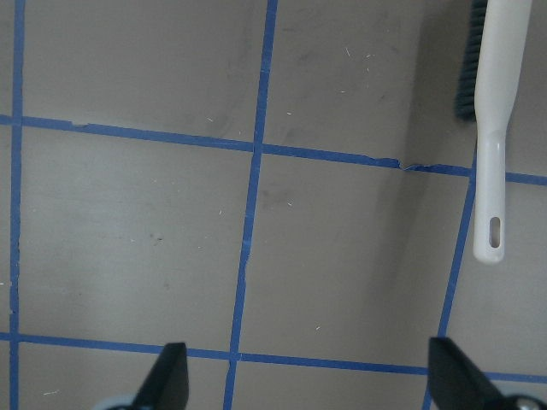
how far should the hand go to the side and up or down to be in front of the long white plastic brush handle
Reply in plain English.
The gripper is lined up with the long white plastic brush handle once it moves 19.1 centimeters to the right and 20.4 centimeters up.
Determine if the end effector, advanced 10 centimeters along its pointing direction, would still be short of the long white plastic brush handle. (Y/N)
Y
